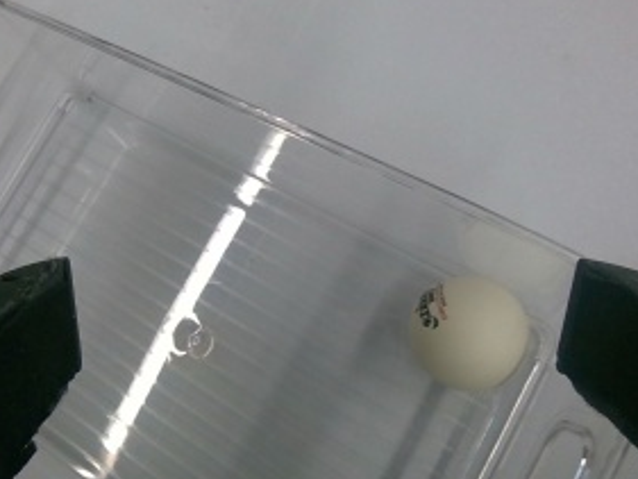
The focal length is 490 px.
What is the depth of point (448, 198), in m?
0.212
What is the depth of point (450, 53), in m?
0.224
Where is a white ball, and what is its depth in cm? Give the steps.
Location: (468, 330)
Edge pixels: (412, 333), (530, 333)
Apparent size = 530 - 412 = 118 px
Actual size ≈ 3.8 cm
Depth = focal length * actual size / apparent size = 490 * 3.8 / 118 = 15.8 cm
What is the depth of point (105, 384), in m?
0.224
